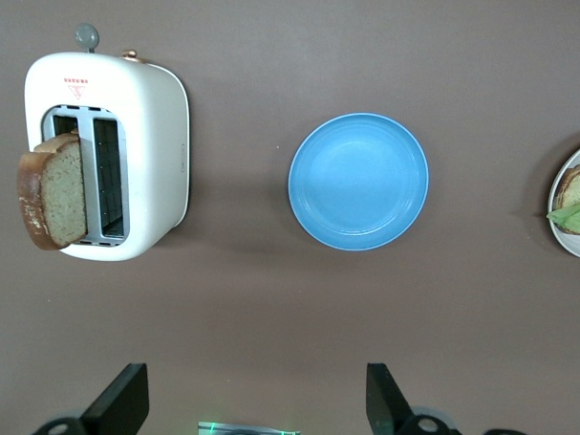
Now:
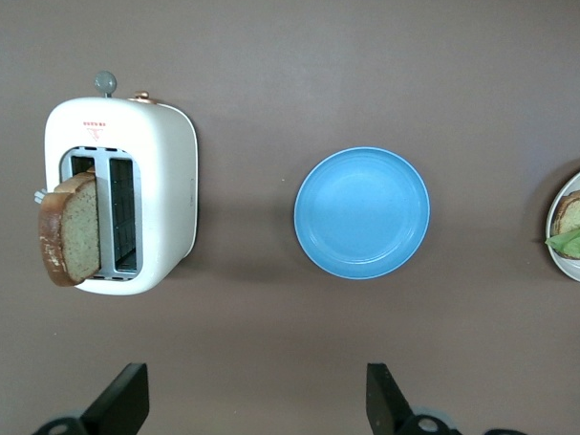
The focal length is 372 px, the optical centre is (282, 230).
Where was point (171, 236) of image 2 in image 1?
[160, 202]
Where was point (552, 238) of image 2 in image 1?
[554, 212]
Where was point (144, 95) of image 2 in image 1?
[132, 53]
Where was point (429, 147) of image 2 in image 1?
[431, 115]
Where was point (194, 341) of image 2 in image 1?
[187, 311]
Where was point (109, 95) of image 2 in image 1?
[91, 50]
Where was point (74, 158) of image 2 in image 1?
[56, 117]
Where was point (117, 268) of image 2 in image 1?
[104, 233]
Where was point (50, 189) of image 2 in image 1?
[31, 149]
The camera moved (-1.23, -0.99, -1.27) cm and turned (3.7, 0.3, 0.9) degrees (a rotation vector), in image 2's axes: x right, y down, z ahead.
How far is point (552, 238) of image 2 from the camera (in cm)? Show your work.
In image 1: (554, 212)
Lens distortion: small
With the camera's turn undone = (554, 212) rotated by (-3.7, -0.3, -0.9) degrees = (551, 232)
Shift in y = 232 - 238 = -6 px, too small to triangulate
Depth ~ 55.0 cm
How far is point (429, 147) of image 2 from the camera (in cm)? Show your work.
In image 1: (431, 115)
Lens distortion: small
With the camera's turn undone = (431, 115) rotated by (-3.7, -0.3, -0.9) degrees = (425, 139)
Shift in y = 139 - 147 = -8 px, too small to triangulate
Depth ~ 53.9 cm
